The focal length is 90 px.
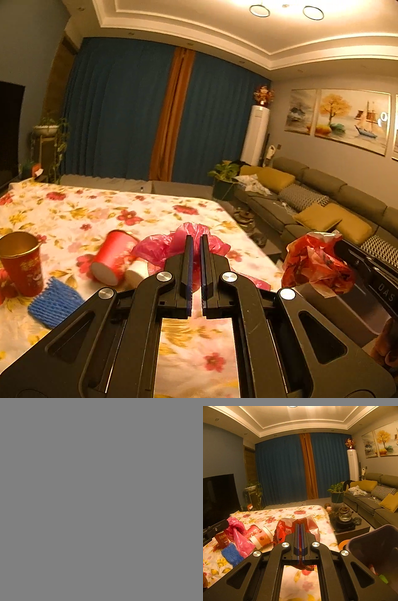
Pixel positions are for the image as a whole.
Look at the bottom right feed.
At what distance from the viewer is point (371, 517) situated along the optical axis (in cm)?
126.1

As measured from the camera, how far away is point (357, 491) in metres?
1.91

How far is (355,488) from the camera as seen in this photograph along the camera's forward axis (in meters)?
2.02

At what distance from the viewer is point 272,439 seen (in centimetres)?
263.3

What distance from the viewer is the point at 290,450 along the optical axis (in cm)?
277.0

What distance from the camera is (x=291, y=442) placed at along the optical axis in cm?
267.9

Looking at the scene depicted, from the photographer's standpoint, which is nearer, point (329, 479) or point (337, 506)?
point (337, 506)

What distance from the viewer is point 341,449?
104.93 inches

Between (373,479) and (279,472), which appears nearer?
(373,479)

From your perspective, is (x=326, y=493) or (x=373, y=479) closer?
(x=373, y=479)

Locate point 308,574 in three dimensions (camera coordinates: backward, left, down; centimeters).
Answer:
(-19.3, -2.1, 18.6)

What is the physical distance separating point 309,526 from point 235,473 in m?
2.37

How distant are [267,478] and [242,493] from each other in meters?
1.25

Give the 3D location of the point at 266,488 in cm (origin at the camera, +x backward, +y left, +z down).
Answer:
(-314.6, 122.7, -53.2)

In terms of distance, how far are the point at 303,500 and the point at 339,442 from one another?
2558 millimetres

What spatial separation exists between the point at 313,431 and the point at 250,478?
8.587 ft

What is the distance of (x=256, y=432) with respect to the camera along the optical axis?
6.399 ft
